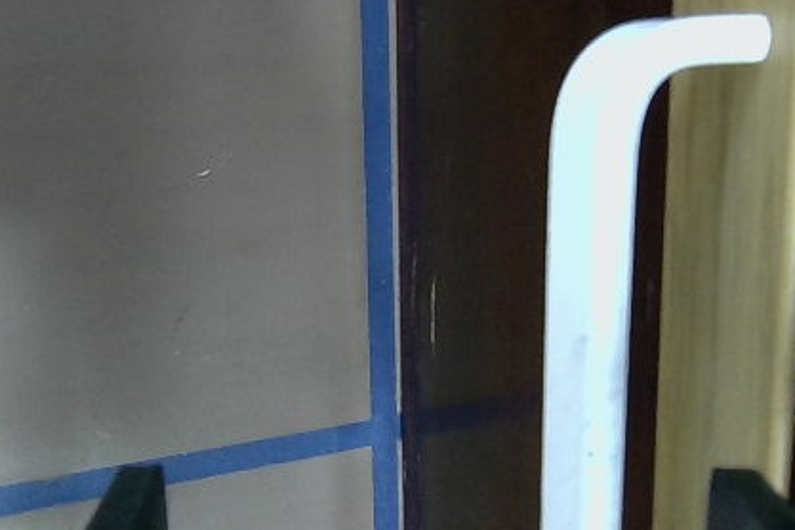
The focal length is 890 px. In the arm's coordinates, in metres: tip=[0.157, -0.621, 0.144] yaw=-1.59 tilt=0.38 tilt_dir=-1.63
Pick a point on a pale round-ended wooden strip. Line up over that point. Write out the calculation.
Pale round-ended wooden strip: at (740, 222)
Where the gripper would land: (238, 232)
Offset right in the picture ≈ 0.044 m
Offset up in the picture ≈ 0.037 m
Picture right, in the arm's axes = (cos(yaw), sin(yaw)) = (cos(-1.59), sin(-1.59)) = (-0.019, -1.000)
Picture up, in the arm's axes = (-sin(yaw), cos(yaw)) = (1.000, -0.019)
Move = offset right × picture right + offset up × picture up = 0.044 × (-0.019, -1.000) + 0.037 × (1.000, -0.019) = (0.036, -0.045) m
New position = tip + move = (0.157, -0.621) + (0.036, -0.045) = (0.193, -0.666) m
Distance to move = √(0.036² + (-0.045)²) = 0.058 m
Lined up before the move (within 0.02 m)? 0.058 ≥ 0.02, so no
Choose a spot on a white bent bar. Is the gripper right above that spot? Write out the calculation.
White bent bar: at (588, 315)
Where the gripper would land: (238, 232)
Offset right in the picture ≈ 0.017 m
Offset up in the picture ≈ 0.024 m, ignoring height (the point only appears below the landing spot because of the viewpoint)
Picture right, in the arm's axes = (cos(yaw), sin(yaw)) = (cos(-1.59), sin(-1.59)) = (-0.019, -1.000)
Picture up, in the arm's axes = (-sin(yaw), cos(yaw)) = (1.000, -0.019)
Move = offset right × picture right + offset up × picture up = 0.017 × (-0.019, -1.000) + 0.024 × (1.000, -0.019) = (0.024, -0.017) m
New position = tip + move = (0.157, -0.621) + (0.024, -0.017) = (0.181, -0.638) m
Distance to move = √(0.024² + (-0.017)²) = 0.029 m
Lined up (within 0.02 m)? 0.029 ≥ 0.02, so no
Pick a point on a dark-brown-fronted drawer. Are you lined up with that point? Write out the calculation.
Dark-brown-fronted drawer: at (492, 126)
Where the gripper would land: (238, 232)
Offset right in the picture ≈ 0.055 m
Offset up in the picture ≈ 0.038 m
Picture right, in the arm's axes = (cos(yaw), sin(yaw)) = (cos(-1.59), sin(-1.59)) = (-0.019, -1.000)
Picture up, in the arm's axes = (-sin(yaw), cos(yaw)) = (1.000, -0.019)
Move = offset right × picture right + offset up × picture up = 0.055 × (-0.019, -1.000) + 0.038 × (1.000, -0.019) = (0.037, -0.056) m
New position = tip + move = (0.157, -0.621) + (0.037, -0.056) = (0.194, -0.677) m
Distance to move = √(0.037² + (-0.056)²) = 0.067 m
Lined up (within 0.02 m)? 0.067 ≥ 0.02, so no
